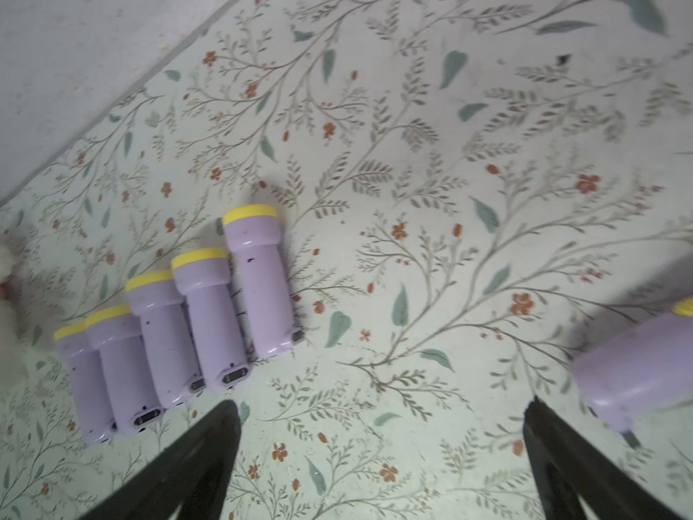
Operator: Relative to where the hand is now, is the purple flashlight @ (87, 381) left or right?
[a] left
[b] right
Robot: [a]
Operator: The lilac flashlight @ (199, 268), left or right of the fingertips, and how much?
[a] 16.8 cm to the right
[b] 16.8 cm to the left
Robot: [b]
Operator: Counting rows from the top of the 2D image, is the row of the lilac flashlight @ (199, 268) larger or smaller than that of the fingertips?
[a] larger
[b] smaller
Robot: [b]
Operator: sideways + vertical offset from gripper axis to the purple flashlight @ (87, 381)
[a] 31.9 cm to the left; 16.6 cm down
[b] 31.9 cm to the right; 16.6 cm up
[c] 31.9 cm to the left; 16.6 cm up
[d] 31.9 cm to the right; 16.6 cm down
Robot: [a]
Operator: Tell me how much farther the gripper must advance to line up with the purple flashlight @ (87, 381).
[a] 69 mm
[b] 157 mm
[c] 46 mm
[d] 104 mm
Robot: [b]
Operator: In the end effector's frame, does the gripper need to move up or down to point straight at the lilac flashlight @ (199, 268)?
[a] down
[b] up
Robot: [a]
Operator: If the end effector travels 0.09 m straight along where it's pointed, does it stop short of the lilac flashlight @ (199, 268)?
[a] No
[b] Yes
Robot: [b]
